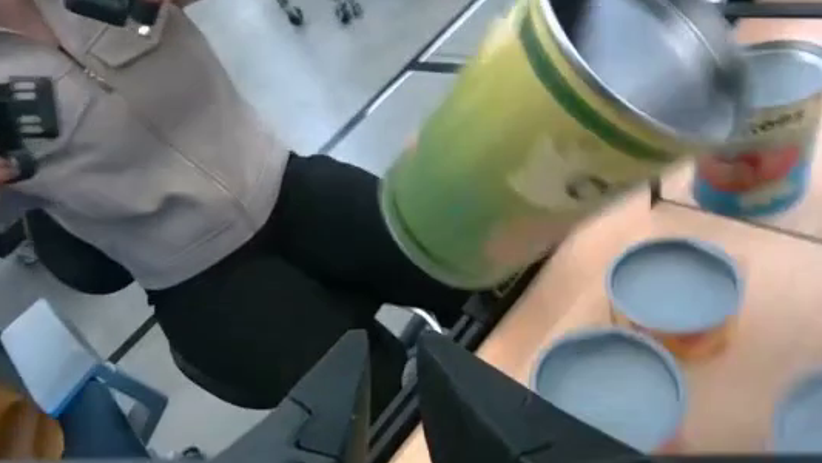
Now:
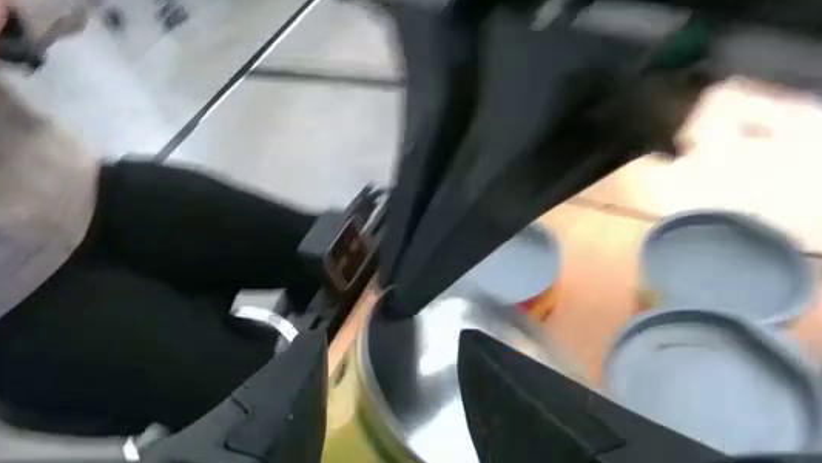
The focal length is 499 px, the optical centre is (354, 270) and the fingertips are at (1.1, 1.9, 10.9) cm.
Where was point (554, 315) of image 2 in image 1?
[726, 352]
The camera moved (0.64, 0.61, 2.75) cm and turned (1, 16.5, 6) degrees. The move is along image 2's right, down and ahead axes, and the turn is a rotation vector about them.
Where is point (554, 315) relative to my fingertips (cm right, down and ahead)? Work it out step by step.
In image 1: (726, 352)
Lens distortion: small, but the point shifts too little to triangulate reliably
Depth ≈ 28.3 cm
Right of the camera = (x - centre x) × depth / focal length = (554 - 354) × 28.3 / 499 = 11.3 cm
Down from the camera = (y - centre y) × depth / focal length = (315 - 270) × 28.3 / 499 = 2.6 cm
From the fingertips = (right, down, depth) - fingertips = (11.3, 2.6, 28.3) - (1.1, 1.9, 10.9) = (10.2, 0.7, 17.4) cm
Between the fingers? no
